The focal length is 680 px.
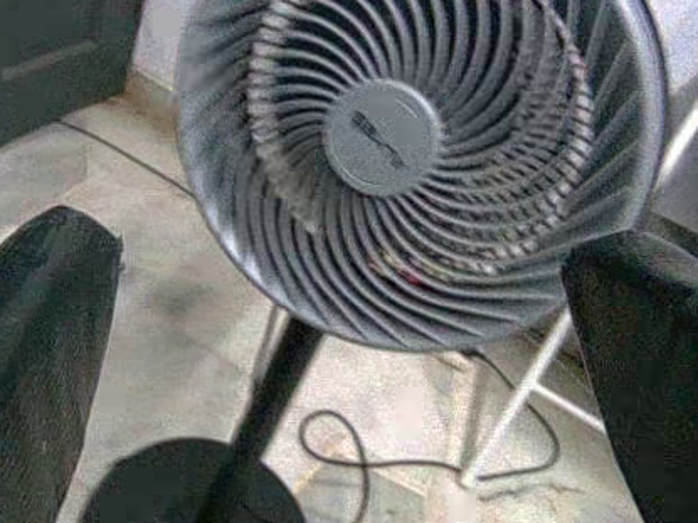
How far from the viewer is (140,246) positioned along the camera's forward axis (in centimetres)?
115.8

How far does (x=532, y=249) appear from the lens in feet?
1.192

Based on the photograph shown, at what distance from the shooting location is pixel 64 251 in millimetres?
79

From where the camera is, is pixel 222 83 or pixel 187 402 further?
pixel 187 402

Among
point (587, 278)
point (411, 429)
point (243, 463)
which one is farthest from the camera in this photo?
point (411, 429)

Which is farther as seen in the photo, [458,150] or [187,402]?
[187,402]

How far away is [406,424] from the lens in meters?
1.112

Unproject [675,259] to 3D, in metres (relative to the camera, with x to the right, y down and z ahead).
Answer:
(0.040, 0.000, 0.087)

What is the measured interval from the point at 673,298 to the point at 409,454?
103.5 cm

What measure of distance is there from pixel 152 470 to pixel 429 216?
665mm

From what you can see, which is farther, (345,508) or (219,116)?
(345,508)

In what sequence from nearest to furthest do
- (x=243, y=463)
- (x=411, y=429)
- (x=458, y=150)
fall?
(x=458, y=150), (x=243, y=463), (x=411, y=429)

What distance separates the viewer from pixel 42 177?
117.5 cm

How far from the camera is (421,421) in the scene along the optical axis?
1.126 metres

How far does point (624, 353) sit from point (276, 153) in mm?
325

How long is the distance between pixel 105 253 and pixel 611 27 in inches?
11.46

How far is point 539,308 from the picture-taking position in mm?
368

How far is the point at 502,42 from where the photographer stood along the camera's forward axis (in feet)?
1.082

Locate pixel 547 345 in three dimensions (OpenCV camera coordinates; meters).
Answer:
(0.292, 0.123, 1.040)

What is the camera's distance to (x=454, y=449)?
111.1 centimetres

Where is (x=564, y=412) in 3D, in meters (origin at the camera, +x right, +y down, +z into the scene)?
(0.381, 0.268, 1.259)

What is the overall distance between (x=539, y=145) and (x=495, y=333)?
106 millimetres

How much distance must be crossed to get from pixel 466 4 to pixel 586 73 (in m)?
0.066
